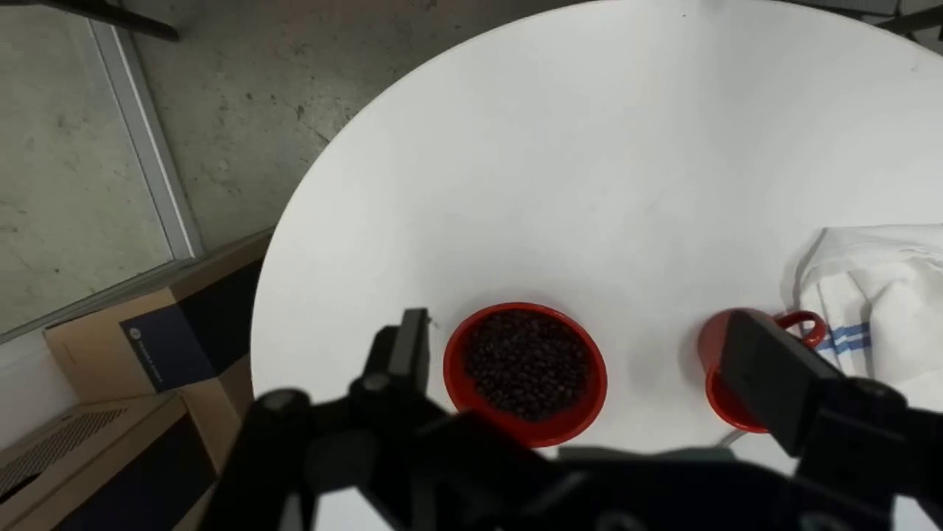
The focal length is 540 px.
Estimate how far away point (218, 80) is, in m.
1.596
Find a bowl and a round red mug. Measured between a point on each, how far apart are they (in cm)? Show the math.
Bowl: pixel (548, 432), depth ≈ 54.7 cm
Round red mug: pixel (728, 411), depth ≈ 47.5 cm
Difference across the image ≈ 15.3 cm
Depth difference = 54.7 - 47.5 = 7.2 cm
Total distance = √(difference across the image² + depth difference²) = √(15.3² + 7.2²) = 16.9 cm
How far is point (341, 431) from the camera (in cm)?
10.8
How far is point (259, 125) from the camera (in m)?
1.611
